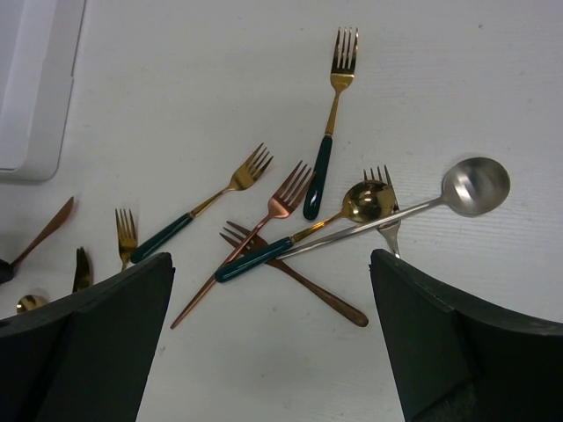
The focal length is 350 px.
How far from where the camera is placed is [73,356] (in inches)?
3.10

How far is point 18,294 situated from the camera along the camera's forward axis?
0.407 metres

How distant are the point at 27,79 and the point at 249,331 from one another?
432mm

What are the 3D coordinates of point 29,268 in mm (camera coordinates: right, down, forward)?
(-302, 66, 410)

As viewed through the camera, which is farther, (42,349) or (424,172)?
(424,172)

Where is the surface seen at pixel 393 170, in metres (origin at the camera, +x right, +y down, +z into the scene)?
(0.104, -0.041, 0.326)

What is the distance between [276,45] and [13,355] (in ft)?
1.235

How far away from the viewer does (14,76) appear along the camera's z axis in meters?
0.455

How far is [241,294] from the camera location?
1.127 feet

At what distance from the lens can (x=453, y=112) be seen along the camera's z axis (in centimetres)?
32.1

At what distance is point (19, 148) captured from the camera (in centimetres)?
43.4

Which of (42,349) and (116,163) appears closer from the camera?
(42,349)

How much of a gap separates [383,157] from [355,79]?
0.086 m

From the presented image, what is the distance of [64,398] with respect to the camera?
0.076 meters

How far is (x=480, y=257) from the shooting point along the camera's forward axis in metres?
0.298

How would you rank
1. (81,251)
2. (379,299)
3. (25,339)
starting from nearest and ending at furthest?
(25,339), (379,299), (81,251)

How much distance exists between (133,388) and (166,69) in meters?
0.380
